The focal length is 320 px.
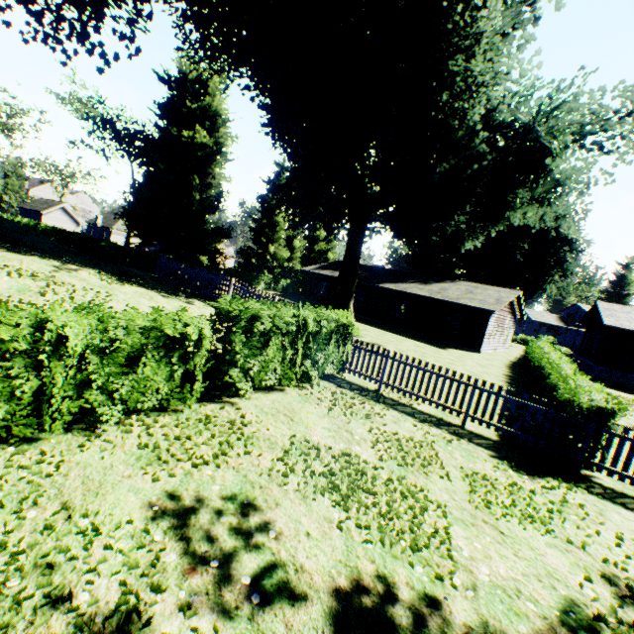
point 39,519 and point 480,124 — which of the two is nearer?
point 39,519

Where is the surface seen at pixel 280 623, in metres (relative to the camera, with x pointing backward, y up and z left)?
(-2.84, -2.75, 0.32)

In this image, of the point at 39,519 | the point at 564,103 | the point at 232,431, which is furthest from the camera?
the point at 564,103

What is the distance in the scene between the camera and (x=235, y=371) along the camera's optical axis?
6703 millimetres

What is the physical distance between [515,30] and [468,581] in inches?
975

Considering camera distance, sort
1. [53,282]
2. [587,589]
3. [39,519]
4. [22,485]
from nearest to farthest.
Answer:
1. [39,519]
2. [22,485]
3. [587,589]
4. [53,282]

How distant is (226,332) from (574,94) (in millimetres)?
22617

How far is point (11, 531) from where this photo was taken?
10.1 ft

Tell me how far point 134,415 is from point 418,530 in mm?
4849

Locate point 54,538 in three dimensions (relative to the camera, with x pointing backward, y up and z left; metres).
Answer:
(-3.14, -2.19, 2.59)

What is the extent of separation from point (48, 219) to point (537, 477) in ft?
217

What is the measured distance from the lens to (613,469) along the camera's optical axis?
7090 millimetres

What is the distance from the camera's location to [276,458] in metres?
5.21

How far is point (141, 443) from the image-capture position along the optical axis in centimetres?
483

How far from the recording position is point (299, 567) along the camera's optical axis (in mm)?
3426

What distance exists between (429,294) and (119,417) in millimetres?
25897

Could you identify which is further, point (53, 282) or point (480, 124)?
point (480, 124)

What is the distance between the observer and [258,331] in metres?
7.03

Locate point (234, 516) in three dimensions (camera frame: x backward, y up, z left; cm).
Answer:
(-390, -245, 102)

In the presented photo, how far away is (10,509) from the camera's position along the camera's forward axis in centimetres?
329

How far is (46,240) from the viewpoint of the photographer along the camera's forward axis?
15312mm

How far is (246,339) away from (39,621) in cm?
468

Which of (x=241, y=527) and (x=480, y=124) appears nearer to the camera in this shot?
(x=241, y=527)
